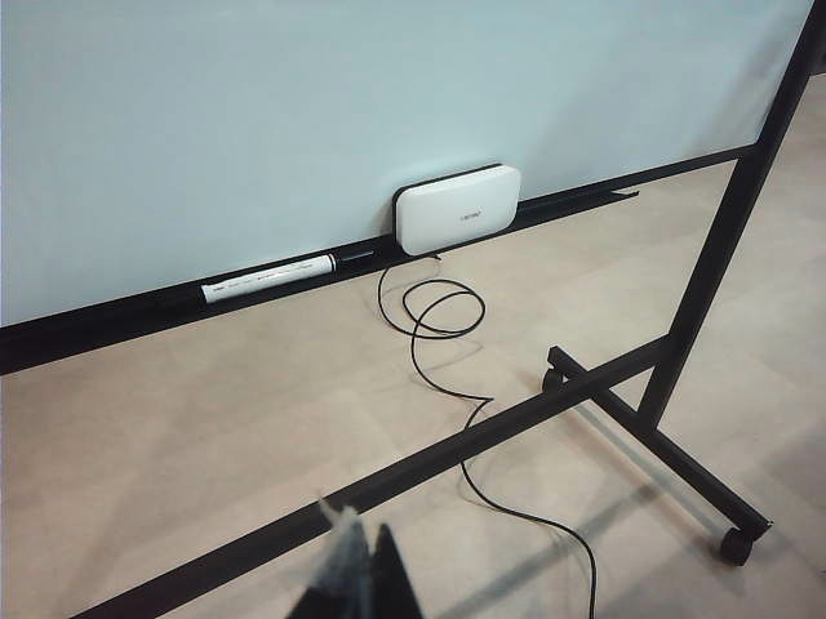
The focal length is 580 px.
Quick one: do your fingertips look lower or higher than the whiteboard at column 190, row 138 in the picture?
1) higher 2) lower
2
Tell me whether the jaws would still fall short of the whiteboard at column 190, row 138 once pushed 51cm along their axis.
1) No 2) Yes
1
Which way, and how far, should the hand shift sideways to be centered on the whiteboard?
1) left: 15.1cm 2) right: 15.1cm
1
